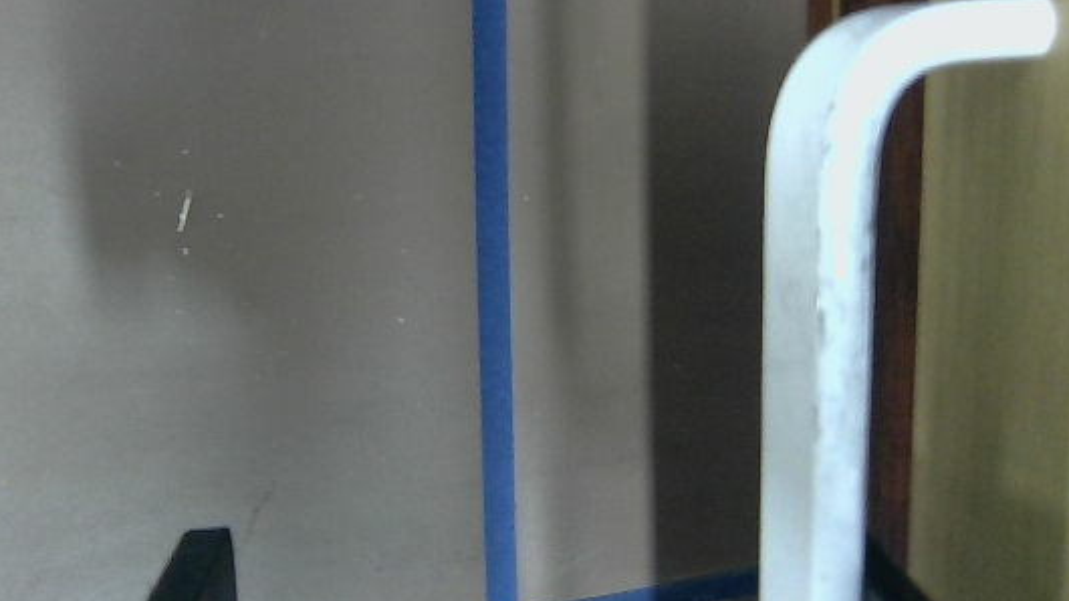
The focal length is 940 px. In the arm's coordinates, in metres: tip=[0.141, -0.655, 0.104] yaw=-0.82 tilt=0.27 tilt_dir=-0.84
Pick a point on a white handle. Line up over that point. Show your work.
White handle: at (821, 329)
Going straight down, the gripper lands at: (382, 372)
Gap right in the image ≈ 0.040 m
Gap up in the image ≈ 0.041 m
Image right, in the arm's axes = (cos(yaw), sin(yaw)) = (cos(-0.82), sin(-0.82)) = (0.682, -0.731)
Image up, in the arm's axes = (-sin(yaw), cos(yaw)) = (0.731, 0.682)
Move = gap right · image right + gap up · image up = 0.040 · (0.682, -0.731) + 0.041 · (0.731, 0.682) = (0.057, -0.001) m
New position = tip + move = (0.141, -0.655) + (0.057, -0.001) = (0.198, -0.656) m
Distance to move = √(0.057² + (-0.001)²) = 0.057 m
Already lined up (within 0.02 m)? 0.057 ≥ 0.02, so no
